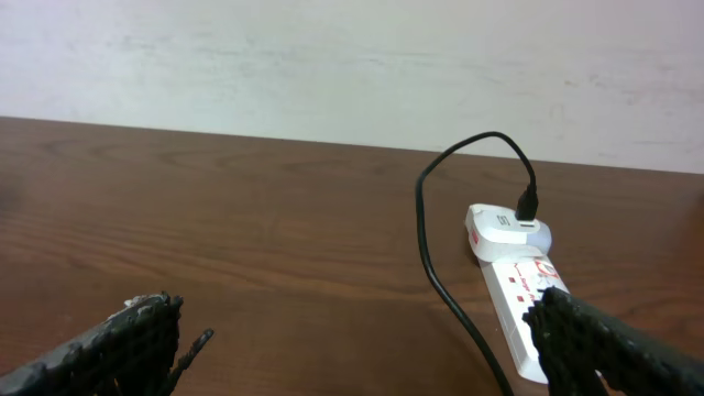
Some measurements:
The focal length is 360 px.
[request] what's the forward distance to the black plug at (526, 209) from the fingertips along the tool axis
Tell me briefly.
[reply] Roughly 23.0cm.
[request] Tell me whether the black plug at (526, 209) sits left of the fingers. Answer yes or no.
[reply] No
